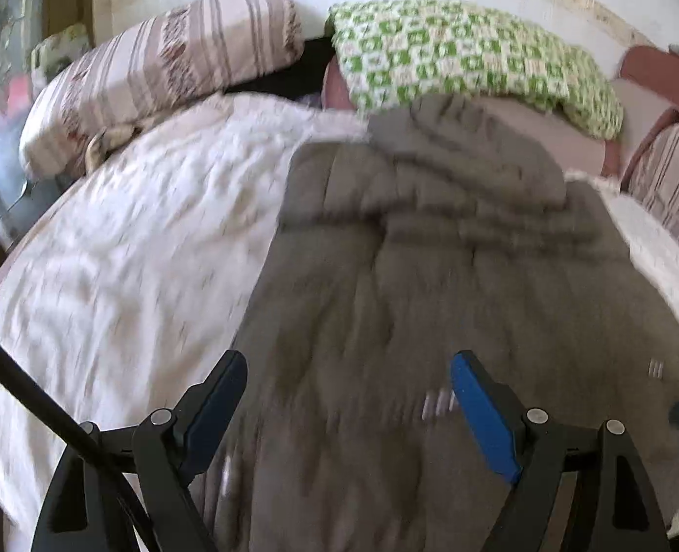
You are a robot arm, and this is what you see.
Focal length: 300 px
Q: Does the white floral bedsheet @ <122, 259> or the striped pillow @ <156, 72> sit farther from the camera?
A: striped pillow
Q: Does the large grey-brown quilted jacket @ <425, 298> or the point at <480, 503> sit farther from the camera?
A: large grey-brown quilted jacket @ <425, 298>
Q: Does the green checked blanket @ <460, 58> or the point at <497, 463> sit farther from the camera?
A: green checked blanket @ <460, 58>
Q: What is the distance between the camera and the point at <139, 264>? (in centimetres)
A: 27.7
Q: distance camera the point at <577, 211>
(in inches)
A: 12.0
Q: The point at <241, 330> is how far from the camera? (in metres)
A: 0.210
